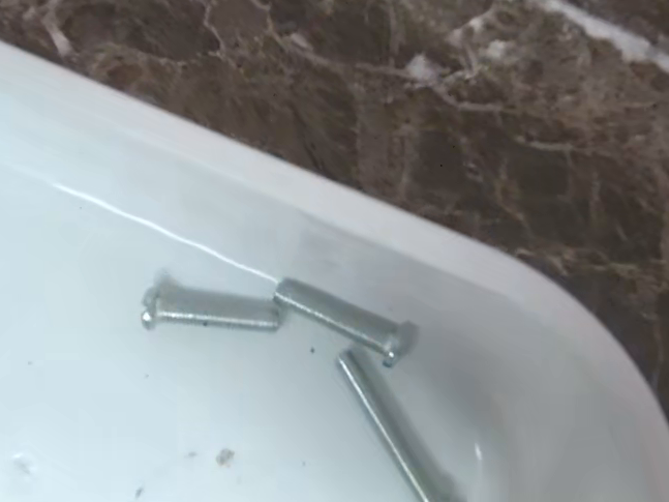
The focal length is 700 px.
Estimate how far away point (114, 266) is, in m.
0.175
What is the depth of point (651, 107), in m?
0.174
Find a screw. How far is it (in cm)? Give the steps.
Pixel: (390, 336)
Endpoints: (276, 298), (409, 348)
Size in pixels = √((409 − 276)² + (348 − 298)²) = 142 px
True size ≈ 3.5 cm
Distance from the camera = focal length × true size ÷ size in pixels = 700 × 3.5 ÷ 142 = 17.3 cm
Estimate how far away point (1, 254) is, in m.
0.176
